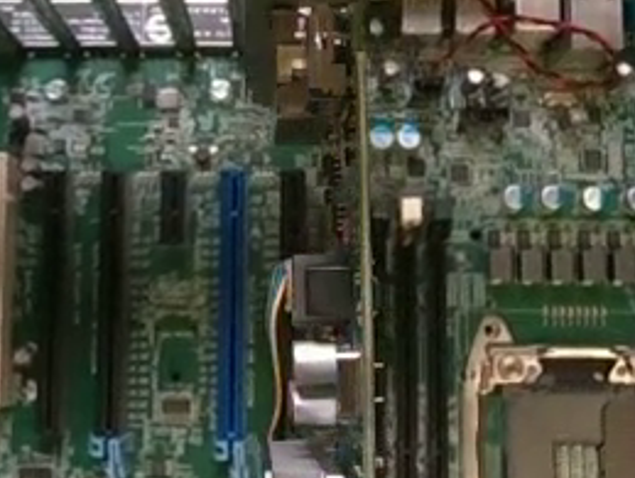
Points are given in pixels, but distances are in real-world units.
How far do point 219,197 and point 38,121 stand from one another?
0.072 m

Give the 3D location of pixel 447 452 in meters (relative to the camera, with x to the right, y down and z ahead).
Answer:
(0.043, 0.071, 0.330)

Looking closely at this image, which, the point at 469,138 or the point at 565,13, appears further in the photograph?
the point at 469,138

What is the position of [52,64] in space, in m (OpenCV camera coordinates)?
(-0.095, -0.063, 0.338)

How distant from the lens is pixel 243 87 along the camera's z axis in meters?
0.340

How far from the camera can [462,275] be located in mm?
338

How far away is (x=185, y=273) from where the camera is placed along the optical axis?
1.095ft

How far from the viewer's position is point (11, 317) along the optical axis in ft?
1.065

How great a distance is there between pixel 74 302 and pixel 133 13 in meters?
0.104

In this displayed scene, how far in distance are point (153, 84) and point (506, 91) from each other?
124 mm

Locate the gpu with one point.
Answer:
(312, 351)

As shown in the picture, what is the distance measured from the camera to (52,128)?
0.336 metres

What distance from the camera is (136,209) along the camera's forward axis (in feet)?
1.097

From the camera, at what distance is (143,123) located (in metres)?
0.338

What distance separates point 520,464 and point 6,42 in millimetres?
226

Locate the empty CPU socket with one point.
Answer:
[574, 464]

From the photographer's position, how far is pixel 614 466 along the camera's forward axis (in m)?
0.332
